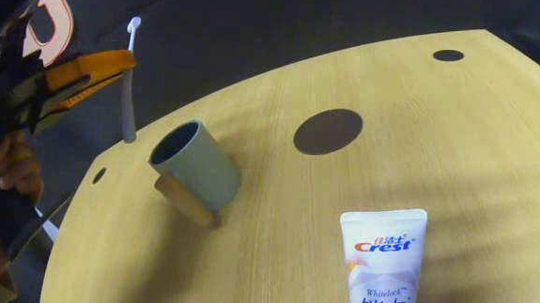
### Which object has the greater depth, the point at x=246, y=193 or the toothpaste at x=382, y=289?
The point at x=246, y=193.

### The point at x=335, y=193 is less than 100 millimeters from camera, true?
No.

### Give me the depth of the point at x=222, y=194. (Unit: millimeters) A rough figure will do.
312 millimeters.

